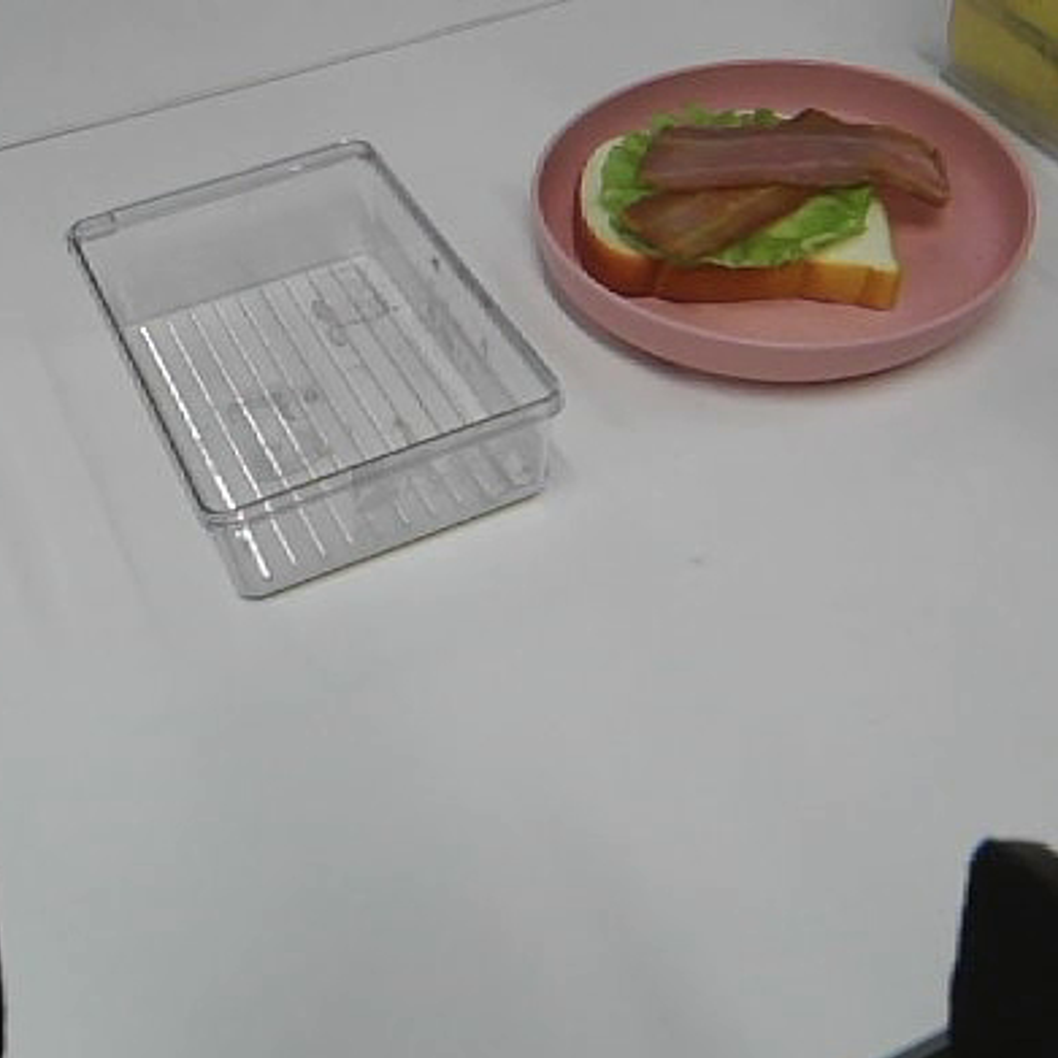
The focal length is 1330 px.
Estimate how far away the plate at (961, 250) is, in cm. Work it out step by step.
Actual size ≈ 20.5 cm
Edge pixels: (537, 220), (1035, 220)
Size in the image = 1035 - 537 = 498 px
Depth = focal length × actual size / size in the image = 1330 × 20.5 / 498 = 54.7 cm
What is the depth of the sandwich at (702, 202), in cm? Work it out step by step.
Actual size ≈ 13.1 cm
Edge pixels: (576, 197), (887, 210)
Size in the image = √((887 - 576)² + (210 - 197)²) = 311 px
Depth = focal length × actual size / size in the image = 1330 × 13.1 / 311 = 56.0 cm
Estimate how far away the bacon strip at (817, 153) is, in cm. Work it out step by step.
Actual size ≈ 12.5 cm
Edge pixels: (651, 145), (940, 160)
Size in the image = √((940 - 651)² + (160 - 145)²) = 289 px
Depth = focal length × actual size / size in the image = 1330 × 12.5 / 289 = 57.5 cm
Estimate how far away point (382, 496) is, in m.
0.468
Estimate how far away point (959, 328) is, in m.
0.524
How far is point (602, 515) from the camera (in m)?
0.493
